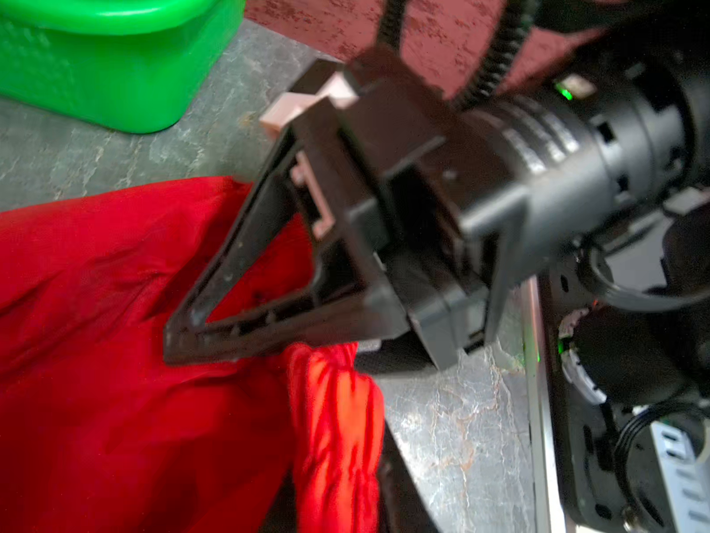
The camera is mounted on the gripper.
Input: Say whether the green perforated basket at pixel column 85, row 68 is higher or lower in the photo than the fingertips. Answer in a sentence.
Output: The green perforated basket at pixel column 85, row 68 is higher in the photo.
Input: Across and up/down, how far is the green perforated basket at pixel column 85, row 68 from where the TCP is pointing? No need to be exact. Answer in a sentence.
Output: To line the gripper up with the green perforated basket at pixel column 85, row 68, it should move 0.15 m to the left and 0.10 m up.
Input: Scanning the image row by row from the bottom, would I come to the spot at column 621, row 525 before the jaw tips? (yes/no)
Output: Yes.
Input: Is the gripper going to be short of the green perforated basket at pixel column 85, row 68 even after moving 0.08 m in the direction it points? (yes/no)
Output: Yes.
